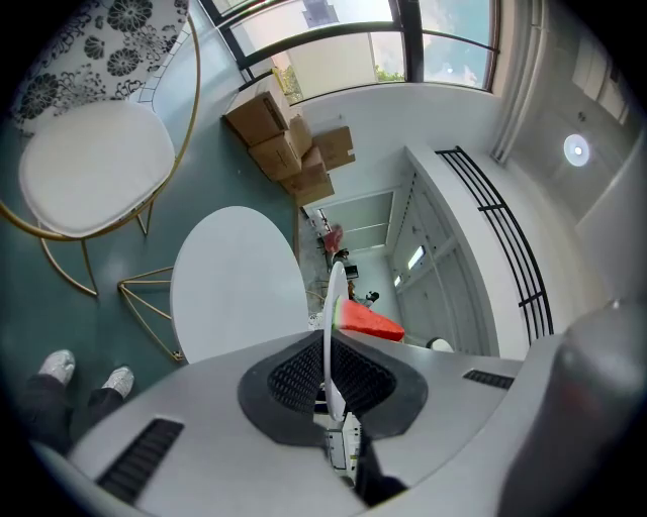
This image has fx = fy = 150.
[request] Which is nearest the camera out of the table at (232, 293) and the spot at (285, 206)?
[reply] The table at (232, 293)
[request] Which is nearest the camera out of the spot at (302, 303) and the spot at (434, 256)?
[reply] The spot at (302, 303)
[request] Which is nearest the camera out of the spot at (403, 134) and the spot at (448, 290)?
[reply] The spot at (403, 134)
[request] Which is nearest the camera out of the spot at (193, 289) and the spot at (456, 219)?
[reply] The spot at (193, 289)
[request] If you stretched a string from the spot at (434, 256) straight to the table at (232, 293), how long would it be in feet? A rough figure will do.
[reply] 11 ft
